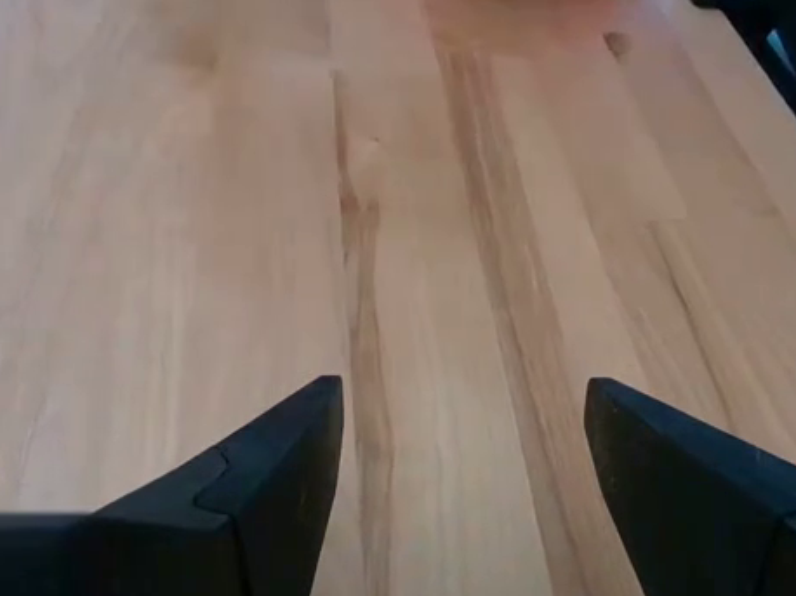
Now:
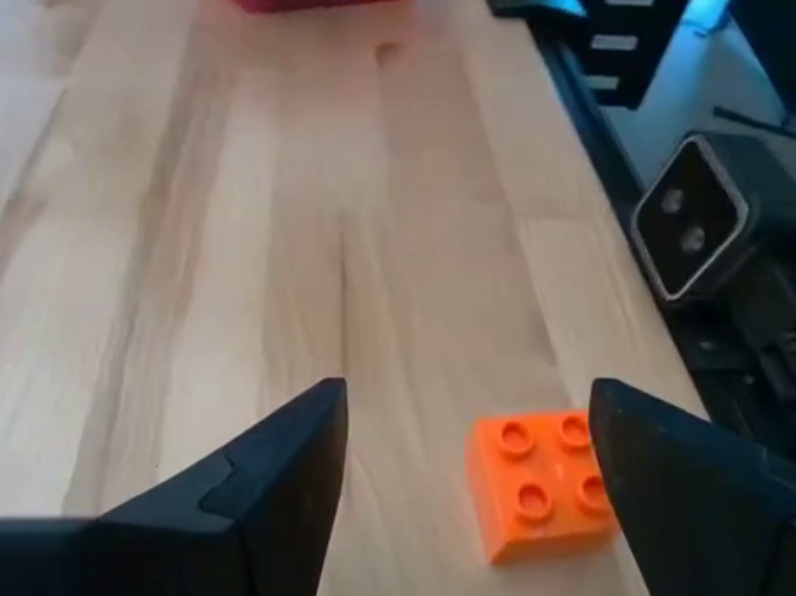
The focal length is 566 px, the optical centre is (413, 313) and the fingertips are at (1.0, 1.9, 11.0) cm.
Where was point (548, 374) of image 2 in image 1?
out of view
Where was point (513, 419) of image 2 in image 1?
out of view
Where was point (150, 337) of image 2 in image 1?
[540, 360]
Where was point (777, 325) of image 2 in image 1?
out of view
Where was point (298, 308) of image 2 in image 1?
[655, 327]
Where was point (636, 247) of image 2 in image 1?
out of view
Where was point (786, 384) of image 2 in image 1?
out of view
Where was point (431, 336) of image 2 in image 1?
[775, 357]
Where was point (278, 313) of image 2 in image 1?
[640, 332]
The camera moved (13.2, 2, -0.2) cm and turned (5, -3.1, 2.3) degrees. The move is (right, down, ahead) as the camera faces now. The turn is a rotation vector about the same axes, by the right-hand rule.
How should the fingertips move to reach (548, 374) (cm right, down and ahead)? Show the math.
Match in image 1: out of view, so can't triangulate
Estimated depth ≈ 18.4 cm
Right of the camera = (x − centre x) × depth ÷ focal length = (548 − 413) × 18.4 ÷ 566 = 4.4 cm
Down from the camera = (y − centre y) × depth ÷ focal length = (374 − 313) × 18.4 ÷ 566 = 2.0 cm
From the fingertips = (right, down, depth) − fingertips = (4.4, 2.0, 18.4) − (1.0, 1.9, 11.0) = (3.4, 0.1, 7.4) cm
Would closing now pinch that exact spot? no
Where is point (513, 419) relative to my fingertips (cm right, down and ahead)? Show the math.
Match in image 1: out of view, so can't triangulate
Estimated depth ≈ 14.6 cm
Right of the camera = (x − centre x) × depth ÷ focal length = (513 − 413) × 14.6 ÷ 566 = 2.6 cm
Down from the camera = (y − centre y) × depth ÷ focal length = (419 − 313) × 14.6 ÷ 566 = 2.7 cm
From the fingertips = (right, down, depth) − fingertips = (2.6, 2.7, 14.6) − (1.0, 1.9, 11.0) = (1.6, 0.8, 3.6) cm
Would closing now pinch that exact spot? no
